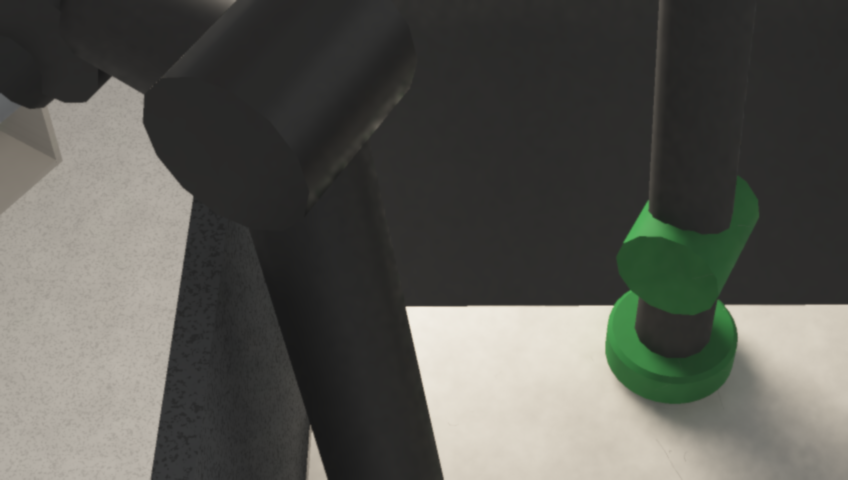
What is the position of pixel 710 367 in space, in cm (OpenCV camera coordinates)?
(22.6, 10.0, 118.9)

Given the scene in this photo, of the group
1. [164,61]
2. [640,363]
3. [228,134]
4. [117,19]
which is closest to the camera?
[228,134]

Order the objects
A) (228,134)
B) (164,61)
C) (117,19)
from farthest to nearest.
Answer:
1. (117,19)
2. (164,61)
3. (228,134)

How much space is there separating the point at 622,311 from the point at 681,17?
341 millimetres

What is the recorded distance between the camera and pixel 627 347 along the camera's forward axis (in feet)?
3.947

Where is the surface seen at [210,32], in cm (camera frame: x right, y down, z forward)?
(-9.3, -9.0, 65.6)

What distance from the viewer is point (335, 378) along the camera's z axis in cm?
77.4

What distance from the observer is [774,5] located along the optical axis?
4.666ft

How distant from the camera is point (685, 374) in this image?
1.185m

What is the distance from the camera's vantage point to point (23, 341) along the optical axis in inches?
85.37

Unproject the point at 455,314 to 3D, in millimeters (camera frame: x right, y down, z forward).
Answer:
(27, 63, 1273)

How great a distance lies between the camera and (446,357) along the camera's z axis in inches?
48.96

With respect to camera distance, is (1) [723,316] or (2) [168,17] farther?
(1) [723,316]

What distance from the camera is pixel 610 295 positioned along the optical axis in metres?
1.748

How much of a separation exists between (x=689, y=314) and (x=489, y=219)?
54.7 centimetres

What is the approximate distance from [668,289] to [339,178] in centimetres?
48.7

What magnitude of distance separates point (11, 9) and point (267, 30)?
28.5cm

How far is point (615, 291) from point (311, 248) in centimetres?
107.1

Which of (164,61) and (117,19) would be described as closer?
(164,61)

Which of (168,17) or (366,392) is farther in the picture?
(366,392)

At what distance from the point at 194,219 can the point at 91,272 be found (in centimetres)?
150.6

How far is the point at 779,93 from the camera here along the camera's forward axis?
1507mm

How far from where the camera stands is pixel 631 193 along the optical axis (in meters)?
1.618
